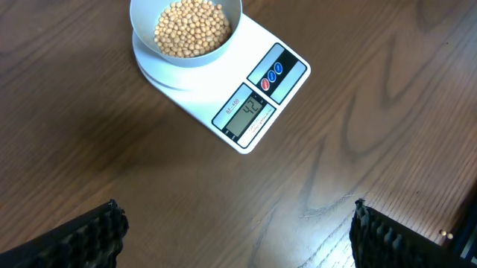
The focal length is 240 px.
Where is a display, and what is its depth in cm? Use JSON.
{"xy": [250, 108], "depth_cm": 30.9}
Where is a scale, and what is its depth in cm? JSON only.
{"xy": [234, 92], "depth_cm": 30.8}
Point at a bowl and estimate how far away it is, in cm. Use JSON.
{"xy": [146, 18], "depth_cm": 27.6}
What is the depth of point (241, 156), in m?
0.315
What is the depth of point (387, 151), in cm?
32.6
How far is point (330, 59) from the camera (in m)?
0.348
